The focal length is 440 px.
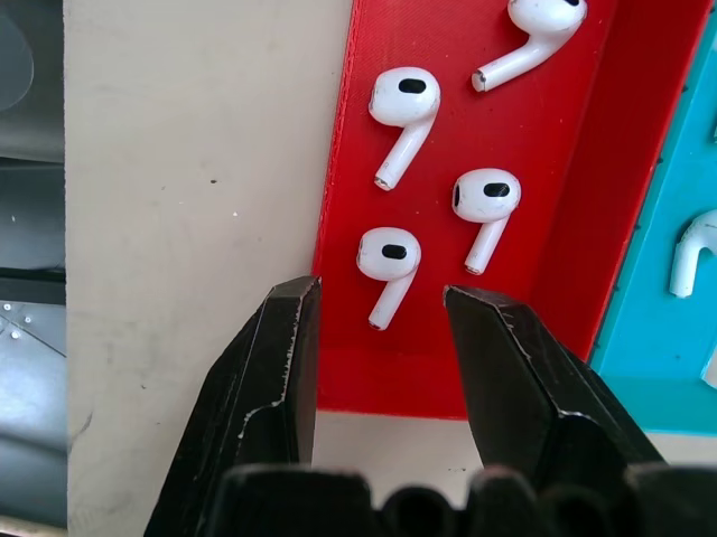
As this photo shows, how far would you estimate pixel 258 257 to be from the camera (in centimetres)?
13.1

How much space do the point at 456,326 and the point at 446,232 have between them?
1.31 inches

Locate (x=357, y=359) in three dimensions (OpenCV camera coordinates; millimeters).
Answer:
(1, 27, 133)

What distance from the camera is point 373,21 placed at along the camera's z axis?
113 millimetres

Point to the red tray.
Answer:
(447,368)

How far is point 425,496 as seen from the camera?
0.185 feet

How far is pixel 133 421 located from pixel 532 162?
0.148 metres

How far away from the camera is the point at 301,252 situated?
131 millimetres

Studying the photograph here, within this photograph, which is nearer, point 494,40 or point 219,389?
point 219,389

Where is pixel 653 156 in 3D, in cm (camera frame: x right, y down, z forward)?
(6.9, -2.6, 10.1)

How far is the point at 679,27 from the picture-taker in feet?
0.324

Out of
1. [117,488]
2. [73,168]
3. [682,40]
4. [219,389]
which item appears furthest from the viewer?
[117,488]

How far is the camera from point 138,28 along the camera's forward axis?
111 millimetres

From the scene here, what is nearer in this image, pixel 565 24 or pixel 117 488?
pixel 565 24

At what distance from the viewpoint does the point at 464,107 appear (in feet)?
0.399

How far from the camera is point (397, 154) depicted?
0.389 ft

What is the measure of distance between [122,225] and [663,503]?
0.431 feet

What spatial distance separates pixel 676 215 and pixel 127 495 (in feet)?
0.664
